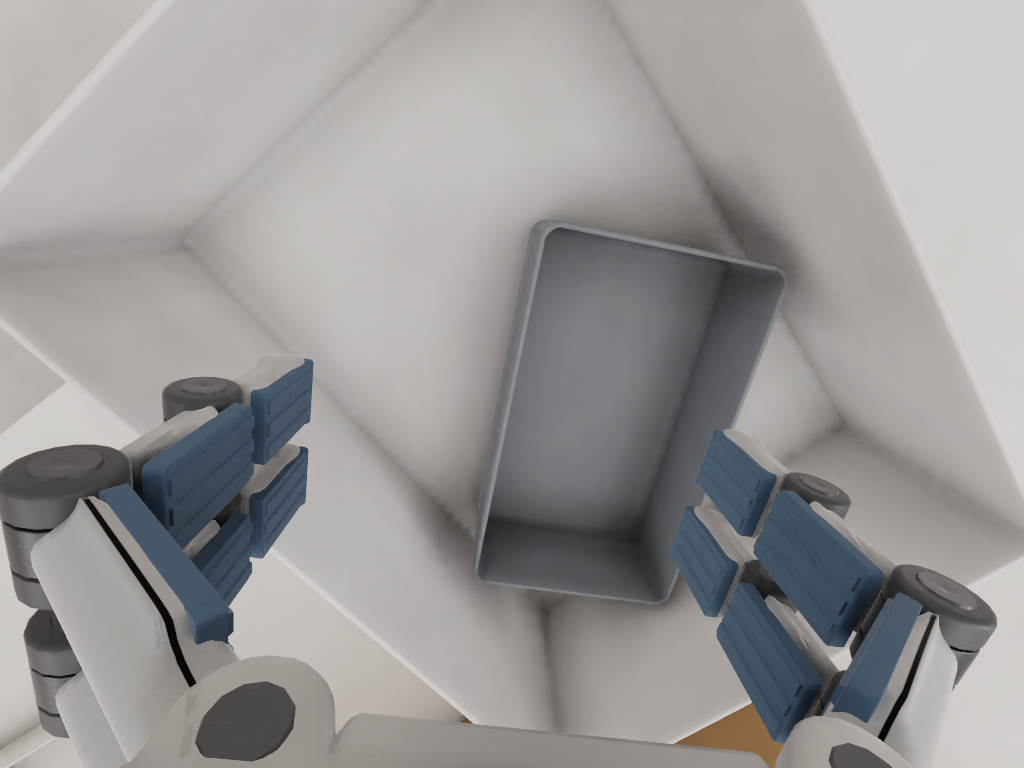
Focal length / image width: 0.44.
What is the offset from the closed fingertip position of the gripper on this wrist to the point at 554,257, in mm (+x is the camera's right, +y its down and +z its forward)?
(28, -104, 150)

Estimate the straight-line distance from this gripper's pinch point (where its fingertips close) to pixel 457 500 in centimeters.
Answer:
22.4

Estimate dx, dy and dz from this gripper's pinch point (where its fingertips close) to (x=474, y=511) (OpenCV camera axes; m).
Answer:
(-0.027, 0.072, 0.215)

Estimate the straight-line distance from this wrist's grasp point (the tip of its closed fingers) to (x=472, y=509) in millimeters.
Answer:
227

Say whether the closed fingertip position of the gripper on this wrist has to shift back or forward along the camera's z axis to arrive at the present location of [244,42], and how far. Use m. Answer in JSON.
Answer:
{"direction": "forward", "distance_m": 0.029}

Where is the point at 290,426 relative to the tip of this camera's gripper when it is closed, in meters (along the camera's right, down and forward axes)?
(-0.056, -0.014, -0.023)

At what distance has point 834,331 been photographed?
0.265 metres

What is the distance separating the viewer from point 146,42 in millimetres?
145

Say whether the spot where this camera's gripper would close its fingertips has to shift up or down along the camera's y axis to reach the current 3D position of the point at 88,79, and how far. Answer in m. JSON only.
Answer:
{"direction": "up", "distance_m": 0.118}

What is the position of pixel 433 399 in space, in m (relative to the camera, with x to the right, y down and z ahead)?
(-0.055, 0.011, 0.329)

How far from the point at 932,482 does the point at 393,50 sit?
0.389 m

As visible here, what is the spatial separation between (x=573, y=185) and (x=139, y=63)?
0.207 meters

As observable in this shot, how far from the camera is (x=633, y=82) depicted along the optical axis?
269 mm

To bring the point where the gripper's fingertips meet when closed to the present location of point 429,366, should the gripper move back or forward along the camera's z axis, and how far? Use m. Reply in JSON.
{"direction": "forward", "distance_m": 0.174}

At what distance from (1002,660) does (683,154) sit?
0.557 metres

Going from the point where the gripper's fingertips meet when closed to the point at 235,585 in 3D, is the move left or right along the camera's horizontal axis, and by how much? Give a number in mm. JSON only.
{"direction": "left", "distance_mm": 62}

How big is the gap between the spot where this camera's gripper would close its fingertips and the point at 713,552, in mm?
64

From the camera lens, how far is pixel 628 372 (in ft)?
1.065

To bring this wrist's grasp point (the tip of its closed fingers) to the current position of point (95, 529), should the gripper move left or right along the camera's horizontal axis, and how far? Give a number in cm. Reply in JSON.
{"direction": "left", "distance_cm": 5.3}

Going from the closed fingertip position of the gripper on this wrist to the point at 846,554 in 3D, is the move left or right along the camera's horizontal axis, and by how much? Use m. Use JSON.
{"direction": "right", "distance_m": 0.067}
